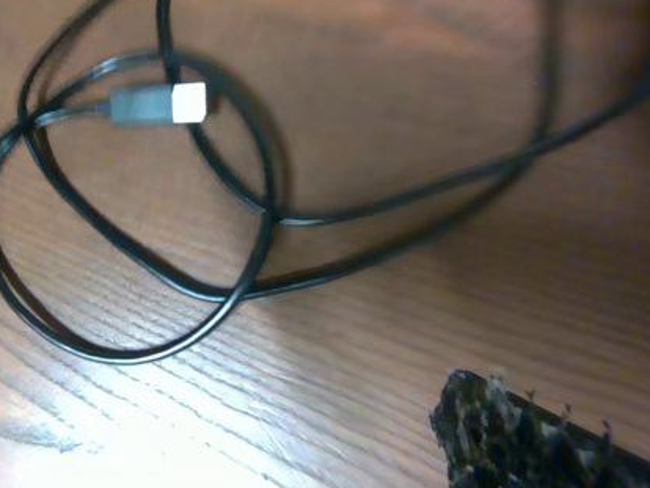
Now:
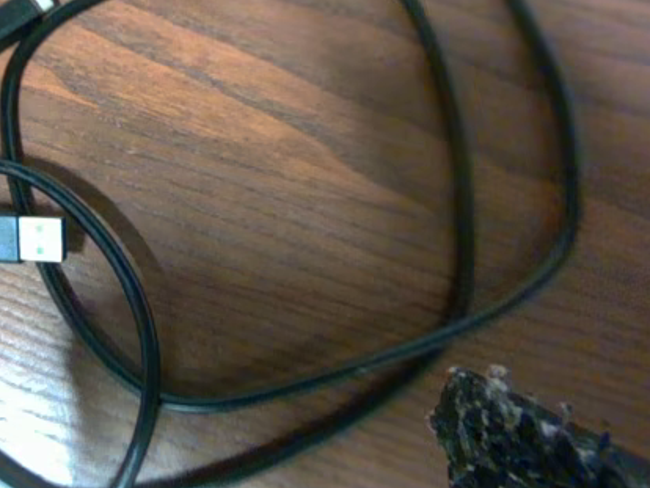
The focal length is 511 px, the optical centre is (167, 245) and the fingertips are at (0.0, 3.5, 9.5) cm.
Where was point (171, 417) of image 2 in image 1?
[289, 233]
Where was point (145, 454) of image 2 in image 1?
[265, 258]
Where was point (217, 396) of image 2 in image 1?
[323, 215]
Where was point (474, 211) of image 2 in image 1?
[564, 52]
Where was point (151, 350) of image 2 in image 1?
[271, 181]
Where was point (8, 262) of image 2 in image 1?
[165, 126]
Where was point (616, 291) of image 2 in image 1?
out of view
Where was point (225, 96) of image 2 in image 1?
out of view
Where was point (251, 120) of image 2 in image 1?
[356, 2]
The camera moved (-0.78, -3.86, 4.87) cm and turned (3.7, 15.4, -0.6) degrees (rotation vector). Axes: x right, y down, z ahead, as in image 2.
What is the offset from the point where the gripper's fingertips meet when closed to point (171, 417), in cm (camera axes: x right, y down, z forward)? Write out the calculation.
Match in image 1: (289, 233)
Lens distortion: small
Corrected for the turn = (289, 233) rotated by (-3.7, -15.4, 0.6) degrees = (149, 267)
Disparity in y = 267 - 417 = -150 px
Pixels from centre = 267 - 245 = 22 px
Depth = (focal length * move down - pixels from centre * move ahead) / disparity = (511 * (-3.86) - 22 * 4.87) / (-150) = (-1972.46 - 107.14) / (-150) = -2079.6 / (-150) = 13.9 cm
Right of the camera = (x - centre x) * depth / focal length = (171 - 167) * 13.9 / 511 = 0.1 cm
Down from the camera = (y - centre y) * depth / focal length = (417 - 245) * 13.9 / 511 = 4.7 cm
Offset = (right, down, depth) - fingertips = (0.1, 4.7, 13.9) - (0.0, 3.5, 9.5) = (0.1, 1.2, 4.4) cm
Is that point where the fingertips would close? no
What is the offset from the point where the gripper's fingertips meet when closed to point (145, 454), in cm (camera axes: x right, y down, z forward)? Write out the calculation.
Match in image 1: (265, 258)
Lens distortion: small
Corrected for the turn = (265, 258) rotated by (-3.7, -15.4, 0.6) degrees = (126, 291)
Disparity in y = 291 - 454 = -163 px
Pixels from centre = 291 - 245 = 46 px
Depth = (focal length * move down - pixels from centre * move ahead) / disparity = (511 * (-3.86) - 46 * 4.87) / (-163) = (-1972.46 - 224.02) / (-163) = -2196.48 / (-163) = 13.5 cm
Right of the camera = (x - centre x) * depth / focal length = (145 - 167) * 13.5 / 511 = -0.6 cm
Down from the camera = (y - centre y) * depth / focal length = (454 - 245) * 13.5 / 511 = 5.5 cm
Offset = (right, down, depth) - fingertips = (-0.6, 5.5, 13.5) - (0.0, 3.5, 9.5) = (-0.6, 2.0, 4.0) cm
Is that point where the fingertips would close? no
